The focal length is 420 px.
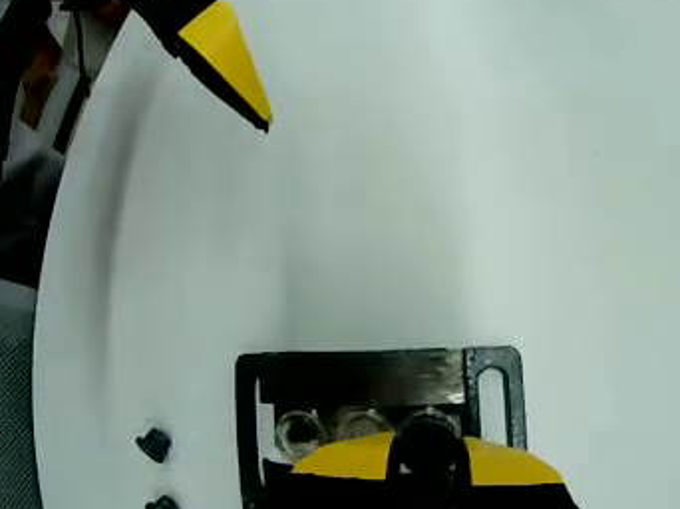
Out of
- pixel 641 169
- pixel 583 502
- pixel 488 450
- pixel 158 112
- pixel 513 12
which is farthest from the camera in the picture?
pixel 158 112

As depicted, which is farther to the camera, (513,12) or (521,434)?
(513,12)

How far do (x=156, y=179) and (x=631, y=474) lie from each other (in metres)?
0.325

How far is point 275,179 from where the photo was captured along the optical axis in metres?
0.238

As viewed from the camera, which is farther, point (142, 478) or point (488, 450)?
point (142, 478)

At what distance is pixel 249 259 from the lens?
22.7cm

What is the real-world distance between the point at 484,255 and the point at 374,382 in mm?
90

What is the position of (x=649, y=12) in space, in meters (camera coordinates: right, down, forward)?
(0.232, -0.190, 0.222)

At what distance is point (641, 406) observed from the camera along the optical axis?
0.528 feet

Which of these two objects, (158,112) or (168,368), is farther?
(158,112)

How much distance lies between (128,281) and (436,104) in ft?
0.708

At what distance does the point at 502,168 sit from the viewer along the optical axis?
0.694 ft

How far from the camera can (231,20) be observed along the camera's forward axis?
125mm

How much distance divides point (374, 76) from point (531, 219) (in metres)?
0.130

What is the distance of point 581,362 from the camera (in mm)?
175

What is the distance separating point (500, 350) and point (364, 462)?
0.374ft

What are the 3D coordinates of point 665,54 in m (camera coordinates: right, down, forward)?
(0.226, -0.144, 0.210)

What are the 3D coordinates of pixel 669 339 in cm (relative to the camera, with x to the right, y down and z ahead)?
(16.6, 4.7, 16.6)

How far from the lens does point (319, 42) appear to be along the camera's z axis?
26.5cm

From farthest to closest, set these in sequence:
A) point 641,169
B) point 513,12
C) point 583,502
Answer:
point 513,12
point 641,169
point 583,502

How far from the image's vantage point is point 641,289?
17.7cm

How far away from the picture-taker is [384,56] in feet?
0.819

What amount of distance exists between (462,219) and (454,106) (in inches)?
2.83
